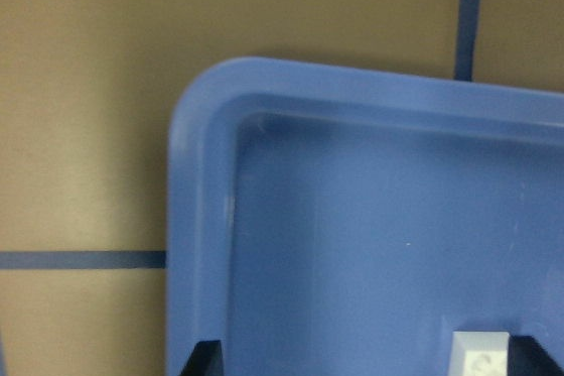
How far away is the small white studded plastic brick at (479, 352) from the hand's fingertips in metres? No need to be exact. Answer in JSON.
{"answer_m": 0.15}
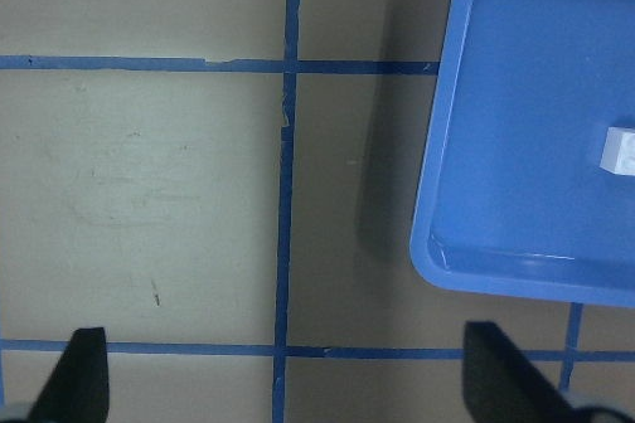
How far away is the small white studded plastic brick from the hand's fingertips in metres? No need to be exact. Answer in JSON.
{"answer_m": 0.39}
